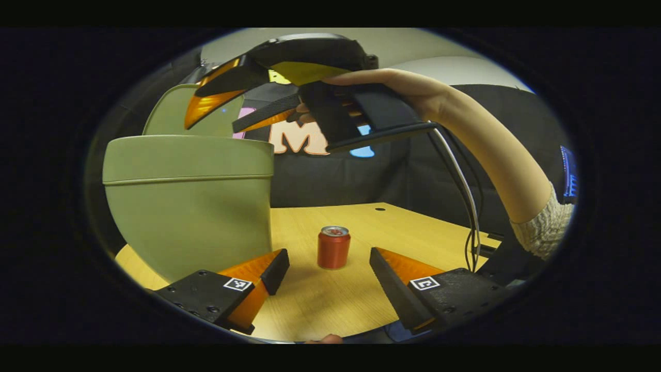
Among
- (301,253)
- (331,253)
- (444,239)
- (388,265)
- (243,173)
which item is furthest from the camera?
(444,239)

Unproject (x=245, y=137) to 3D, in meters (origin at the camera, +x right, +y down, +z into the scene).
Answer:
(-0.412, -0.280, 0.676)

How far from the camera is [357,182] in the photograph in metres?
0.94

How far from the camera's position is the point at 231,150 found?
0.504 feet

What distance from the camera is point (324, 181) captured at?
2.870 feet

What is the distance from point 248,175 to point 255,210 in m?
0.05

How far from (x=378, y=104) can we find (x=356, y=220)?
0.62 m

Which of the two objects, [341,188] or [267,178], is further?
[341,188]

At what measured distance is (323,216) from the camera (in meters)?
0.71

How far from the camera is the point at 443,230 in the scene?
551 millimetres

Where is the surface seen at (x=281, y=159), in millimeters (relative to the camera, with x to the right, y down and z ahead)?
(-244, -161, 767)

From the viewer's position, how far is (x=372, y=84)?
0.363ft

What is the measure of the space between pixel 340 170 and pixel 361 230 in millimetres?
440

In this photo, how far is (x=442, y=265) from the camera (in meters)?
0.30

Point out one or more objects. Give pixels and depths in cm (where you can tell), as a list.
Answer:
- bin (188, 206)
- table (413, 227): 60.2 cm
- can (333, 247): 29.1 cm

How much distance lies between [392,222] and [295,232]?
41.2cm

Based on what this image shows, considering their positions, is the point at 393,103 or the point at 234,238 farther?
the point at 234,238

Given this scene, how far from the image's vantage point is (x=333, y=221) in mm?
649
